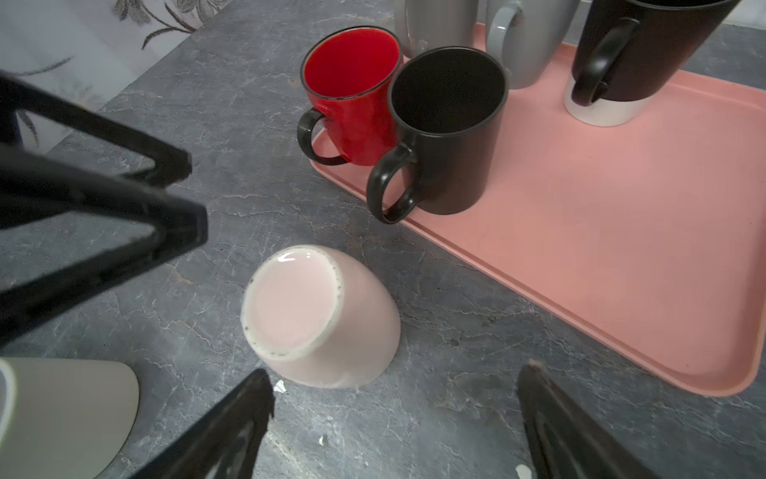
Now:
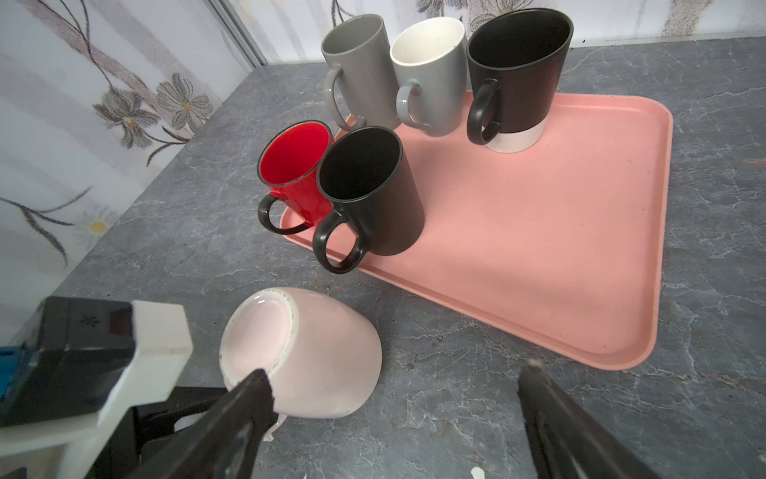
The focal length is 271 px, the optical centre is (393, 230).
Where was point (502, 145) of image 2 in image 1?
[591, 114]
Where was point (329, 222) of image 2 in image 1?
[392, 159]
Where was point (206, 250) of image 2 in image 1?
[213, 163]
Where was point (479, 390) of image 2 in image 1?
hidden
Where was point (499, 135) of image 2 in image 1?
[599, 101]
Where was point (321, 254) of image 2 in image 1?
[375, 196]
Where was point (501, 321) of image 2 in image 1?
[569, 315]
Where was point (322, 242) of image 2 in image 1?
[381, 182]
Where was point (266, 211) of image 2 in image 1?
[308, 129]
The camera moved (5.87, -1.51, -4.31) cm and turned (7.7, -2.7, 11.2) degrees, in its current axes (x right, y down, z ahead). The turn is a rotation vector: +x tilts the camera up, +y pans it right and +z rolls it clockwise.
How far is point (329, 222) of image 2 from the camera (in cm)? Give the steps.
Same point in image 1: (392, 159)
Lens distortion: small
With the camera's turn undone = (392, 159) rotated by (-7.7, 2.7, -11.2) degrees = (395, 197)
Disparity in x = 395 - 329 = 66 px
Pixels from centre = 395 - 393 = 2 px
Depth = (focal length × move right - pixels from centre × move ahead) / disparity = (271 × 5.87 - 2 × (-4.31)) / 66 = (1590.77 - (-8.62)) / 66 = 1599.39 / 66 = 24.2 cm
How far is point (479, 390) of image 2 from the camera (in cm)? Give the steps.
Same point in image 1: hidden, so can't triangulate
Depth by eye ≈ 21.2 cm
